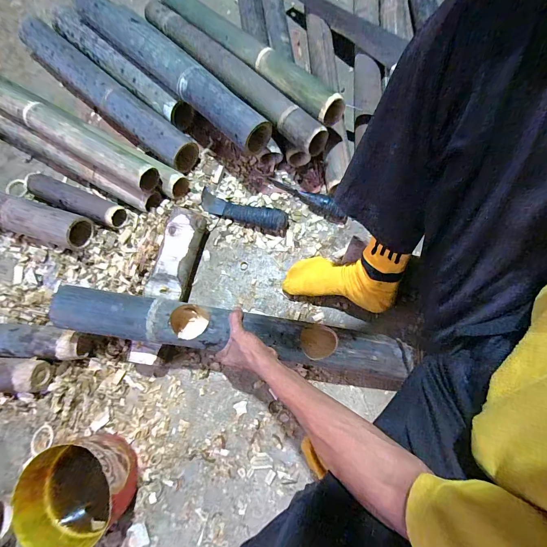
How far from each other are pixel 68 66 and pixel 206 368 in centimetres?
75.2

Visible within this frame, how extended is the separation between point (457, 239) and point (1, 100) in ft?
2.947

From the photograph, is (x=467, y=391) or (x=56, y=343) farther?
(x=56, y=343)

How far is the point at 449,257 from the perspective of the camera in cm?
36.3

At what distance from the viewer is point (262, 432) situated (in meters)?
0.566

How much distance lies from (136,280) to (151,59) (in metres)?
0.456

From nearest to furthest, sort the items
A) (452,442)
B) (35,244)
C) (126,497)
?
(452,442), (126,497), (35,244)

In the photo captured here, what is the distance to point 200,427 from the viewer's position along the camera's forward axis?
571 mm

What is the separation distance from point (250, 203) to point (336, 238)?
20.0 cm

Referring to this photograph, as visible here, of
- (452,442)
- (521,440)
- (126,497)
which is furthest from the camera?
(126,497)

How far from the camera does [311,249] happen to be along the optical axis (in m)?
0.657

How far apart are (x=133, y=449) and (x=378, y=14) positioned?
3.495ft

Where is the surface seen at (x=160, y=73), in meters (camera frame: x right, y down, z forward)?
(-0.235, -0.417, 0.651)

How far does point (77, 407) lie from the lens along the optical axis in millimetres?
571

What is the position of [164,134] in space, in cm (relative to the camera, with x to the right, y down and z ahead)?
(-23.2, -29.7, 66.4)

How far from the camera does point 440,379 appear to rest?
401 mm

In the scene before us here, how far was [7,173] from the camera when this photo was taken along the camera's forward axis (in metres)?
0.720

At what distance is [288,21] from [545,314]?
86.4cm

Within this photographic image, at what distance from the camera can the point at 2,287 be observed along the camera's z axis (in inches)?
25.13

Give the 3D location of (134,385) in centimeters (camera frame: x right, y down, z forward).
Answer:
(-26.4, 21.2, 59.0)

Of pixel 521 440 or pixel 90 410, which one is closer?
pixel 521 440

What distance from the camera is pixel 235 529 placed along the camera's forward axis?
52.6 cm

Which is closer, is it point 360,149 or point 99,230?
point 360,149
